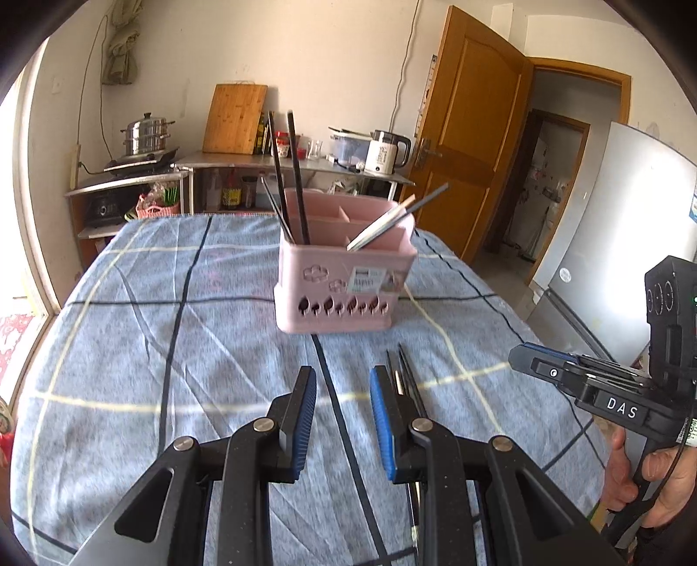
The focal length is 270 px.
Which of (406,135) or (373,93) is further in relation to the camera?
(406,135)

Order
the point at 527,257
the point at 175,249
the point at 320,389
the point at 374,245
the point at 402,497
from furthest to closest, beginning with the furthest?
1. the point at 527,257
2. the point at 175,249
3. the point at 374,245
4. the point at 320,389
5. the point at 402,497

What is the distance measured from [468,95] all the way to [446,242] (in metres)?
1.030

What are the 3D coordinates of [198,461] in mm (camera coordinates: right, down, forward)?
(-44, 47, 61)

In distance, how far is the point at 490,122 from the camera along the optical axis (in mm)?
1207

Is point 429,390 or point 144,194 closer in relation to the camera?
point 429,390

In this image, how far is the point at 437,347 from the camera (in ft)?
1.083

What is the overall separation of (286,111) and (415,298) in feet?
4.842

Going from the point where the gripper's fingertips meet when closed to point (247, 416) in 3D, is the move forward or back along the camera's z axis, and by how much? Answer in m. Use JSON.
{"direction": "forward", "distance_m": 0.079}

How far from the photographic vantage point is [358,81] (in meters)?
1.215

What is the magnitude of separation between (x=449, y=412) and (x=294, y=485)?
17.2cm

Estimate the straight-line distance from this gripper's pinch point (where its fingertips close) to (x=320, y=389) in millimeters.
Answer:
132

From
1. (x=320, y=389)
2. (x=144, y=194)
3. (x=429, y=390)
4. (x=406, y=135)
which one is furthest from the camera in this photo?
(x=406, y=135)

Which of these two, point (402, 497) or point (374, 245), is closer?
point (402, 497)

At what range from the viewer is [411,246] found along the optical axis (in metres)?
0.304

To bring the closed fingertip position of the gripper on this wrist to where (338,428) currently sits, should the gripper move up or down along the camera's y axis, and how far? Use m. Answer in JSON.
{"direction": "down", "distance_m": 0.075}

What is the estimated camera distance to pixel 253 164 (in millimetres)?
1053

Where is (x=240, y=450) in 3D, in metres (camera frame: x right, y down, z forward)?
(-0.030, 0.042, 0.065)

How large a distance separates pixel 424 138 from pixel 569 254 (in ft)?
3.198

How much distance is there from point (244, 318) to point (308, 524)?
9.21 inches

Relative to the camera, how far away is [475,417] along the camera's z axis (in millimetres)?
251

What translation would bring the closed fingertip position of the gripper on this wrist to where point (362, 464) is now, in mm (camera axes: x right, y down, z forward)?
(14, 100, 66)

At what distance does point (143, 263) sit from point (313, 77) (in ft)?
4.946

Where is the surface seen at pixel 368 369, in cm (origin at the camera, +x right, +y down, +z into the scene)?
(2.5, 7.0, 28.2)

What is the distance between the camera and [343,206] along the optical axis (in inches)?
12.71

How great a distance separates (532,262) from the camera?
3289 mm

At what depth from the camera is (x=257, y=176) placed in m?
1.358
